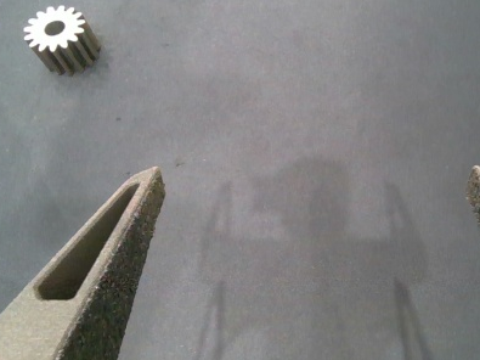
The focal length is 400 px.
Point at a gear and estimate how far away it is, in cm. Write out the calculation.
Pixel: (61, 39)
Edge pixels: (42, 11), (83, 68)
Apparent span = √((83 − 42)² + (68 − 11)²) = 70 px
Real span ≈ 4.8 cm
Depth = focal length × real span / apparent span = 400 × 4.8 / 70 = 27.4 cm
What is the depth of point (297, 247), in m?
0.235
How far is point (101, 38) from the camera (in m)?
0.303
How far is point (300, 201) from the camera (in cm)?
24.7
